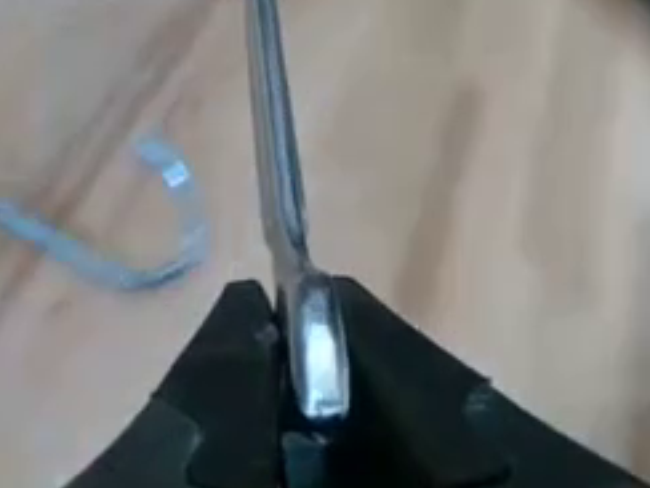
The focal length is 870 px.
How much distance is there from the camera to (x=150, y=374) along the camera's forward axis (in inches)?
8.07

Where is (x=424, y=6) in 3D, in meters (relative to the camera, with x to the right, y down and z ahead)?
(0.038, -0.092, 0.337)

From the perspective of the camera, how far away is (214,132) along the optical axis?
243 mm

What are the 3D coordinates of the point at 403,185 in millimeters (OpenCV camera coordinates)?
(25, -20, 292)

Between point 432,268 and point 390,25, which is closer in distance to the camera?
point 432,268

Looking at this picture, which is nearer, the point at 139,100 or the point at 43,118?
the point at 43,118

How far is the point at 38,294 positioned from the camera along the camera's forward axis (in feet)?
0.627

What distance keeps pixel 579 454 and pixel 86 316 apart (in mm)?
149

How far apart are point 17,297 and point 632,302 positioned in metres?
0.254

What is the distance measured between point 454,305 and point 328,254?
0.052 meters

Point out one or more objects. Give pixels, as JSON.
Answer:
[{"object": "silver combination wrench", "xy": [267, 132]}]

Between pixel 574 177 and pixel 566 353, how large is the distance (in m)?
0.080

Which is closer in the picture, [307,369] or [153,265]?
[307,369]

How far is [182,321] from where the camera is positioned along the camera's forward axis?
0.216 meters

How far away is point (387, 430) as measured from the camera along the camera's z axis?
0.075 metres

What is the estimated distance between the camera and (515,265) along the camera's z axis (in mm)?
317

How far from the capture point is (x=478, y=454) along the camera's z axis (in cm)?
6.7

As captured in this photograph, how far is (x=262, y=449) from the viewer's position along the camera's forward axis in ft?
0.216
